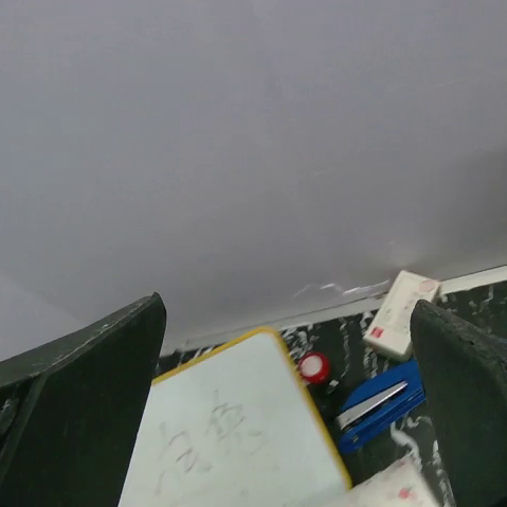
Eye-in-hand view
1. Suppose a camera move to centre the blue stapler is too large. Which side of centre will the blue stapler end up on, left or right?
left
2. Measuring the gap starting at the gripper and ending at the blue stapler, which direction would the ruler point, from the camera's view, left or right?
right
